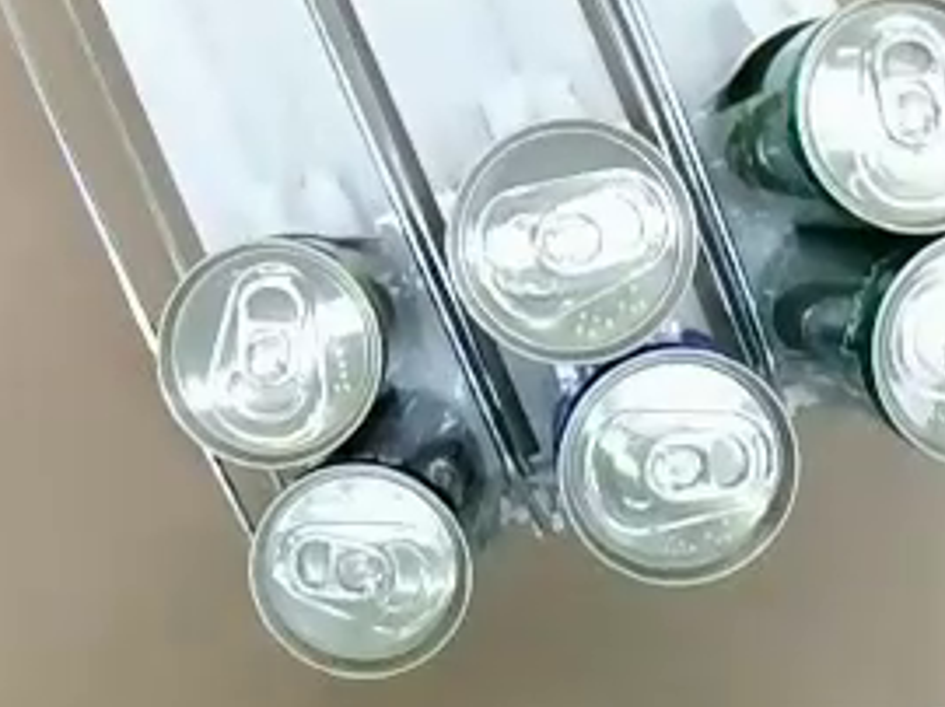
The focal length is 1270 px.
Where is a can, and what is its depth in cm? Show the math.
Position in the image: (575, 225)
Edges: (449, 241), (691, 241)
Span in the image = 691 - 449 = 242 px
Actual span: about 5.0 cm
Depth = focal length * actual span / span in the image = 1270 * 5.0 / 242 = 26.2 cm
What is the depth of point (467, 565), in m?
0.290
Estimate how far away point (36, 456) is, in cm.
41.1
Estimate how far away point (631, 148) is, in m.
0.250
